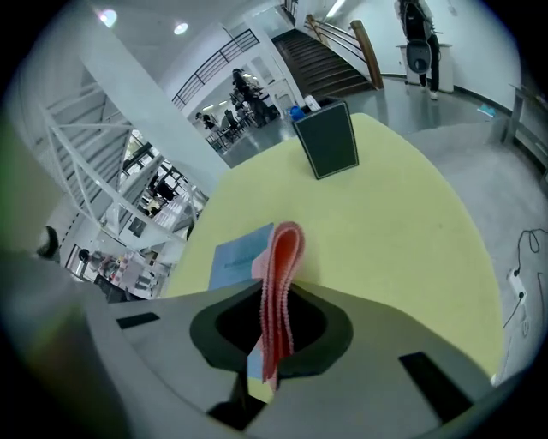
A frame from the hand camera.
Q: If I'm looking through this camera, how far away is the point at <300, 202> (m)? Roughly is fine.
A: 0.23m
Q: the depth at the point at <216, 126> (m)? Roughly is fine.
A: 3.34m
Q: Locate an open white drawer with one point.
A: Not found
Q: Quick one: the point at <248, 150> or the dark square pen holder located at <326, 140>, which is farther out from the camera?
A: The point at <248, 150>
